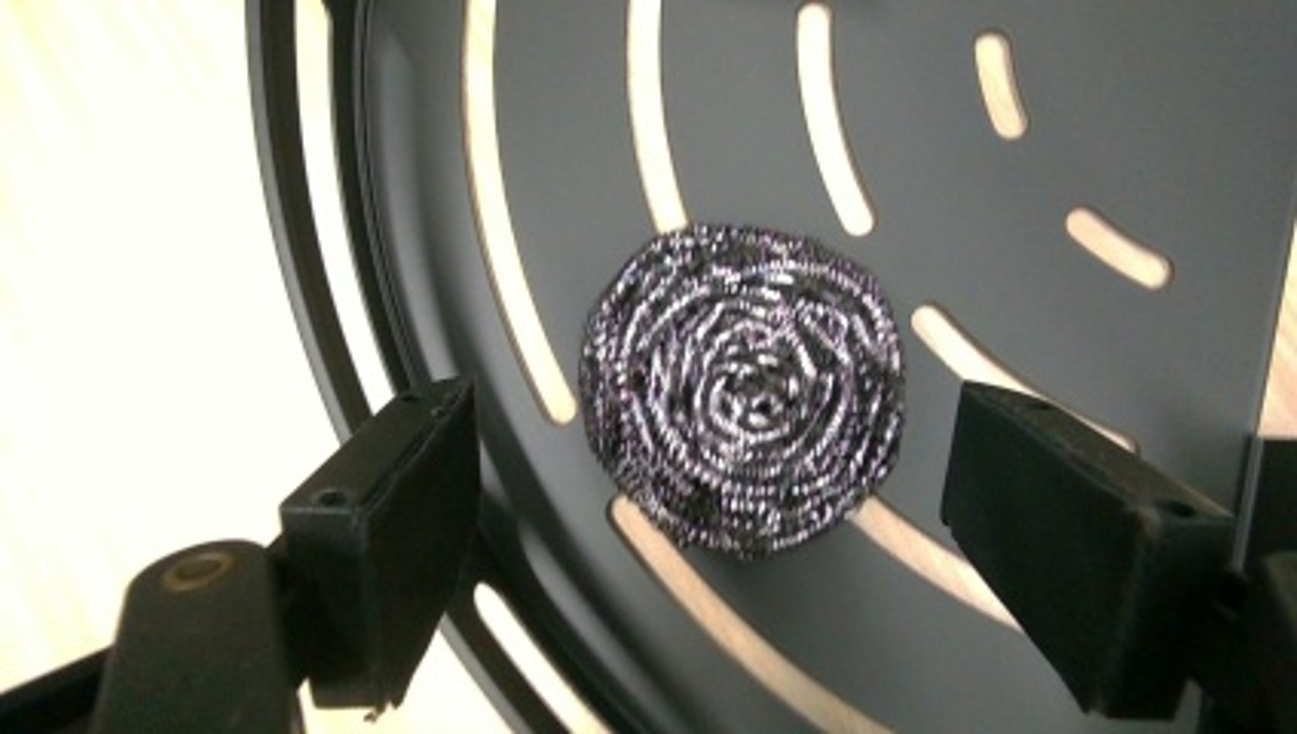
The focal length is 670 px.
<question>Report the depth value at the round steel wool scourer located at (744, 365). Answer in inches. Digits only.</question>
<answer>4.5</answer>
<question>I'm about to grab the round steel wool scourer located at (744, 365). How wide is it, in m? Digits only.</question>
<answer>0.058</answer>
